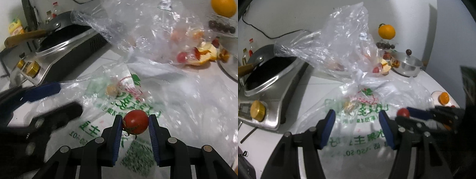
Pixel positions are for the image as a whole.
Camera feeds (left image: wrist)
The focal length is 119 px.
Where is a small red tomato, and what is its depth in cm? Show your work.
Location: (136, 122)
Endpoints: (135, 109), (135, 135)
Apparent span = 135 - 109 = 26 px
Actual span ~ 2.6 cm
Depth = focal length * actual span / apparent span = 119 * 2.6 / 26 = 11.9 cm
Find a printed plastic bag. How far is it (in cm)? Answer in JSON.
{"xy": [117, 110], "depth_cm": 19.9}
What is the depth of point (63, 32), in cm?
32.8
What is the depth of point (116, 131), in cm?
9.3
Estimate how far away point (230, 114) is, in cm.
15.4
